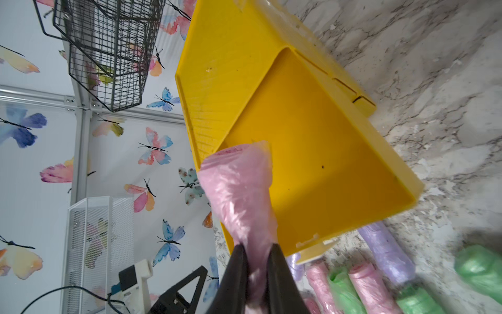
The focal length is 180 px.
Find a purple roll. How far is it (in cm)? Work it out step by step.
Pixel: (394, 263)
Edges: (376, 261), (398, 244)
Size in the image = √((398 − 376)² + (261 − 244)²) = 28 px
Physical size ≈ 3.6 cm
Distance = focal length × physical size / size in the image = 180 × 3.6 / 28 = 23.1 cm
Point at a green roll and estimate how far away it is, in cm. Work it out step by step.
Pixel: (346, 297)
Edges: (334, 299), (355, 289)
Size in the image = √((355 − 334)² + (299 − 289)²) = 23 px
Physical size ≈ 3.6 cm
Distance = focal length × physical size / size in the image = 180 × 3.6 / 23 = 28.2 cm
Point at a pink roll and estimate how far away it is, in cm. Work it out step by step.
Pixel: (379, 302)
Edges: (361, 300), (385, 286)
Size in the image = √((385 − 361)² + (300 − 286)²) = 28 px
Physical size ≈ 3.8 cm
Distance = focal length × physical size / size in the image = 180 × 3.8 / 28 = 24.4 cm
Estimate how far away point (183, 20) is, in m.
0.42
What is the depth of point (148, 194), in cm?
64.8
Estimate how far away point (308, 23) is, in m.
0.38
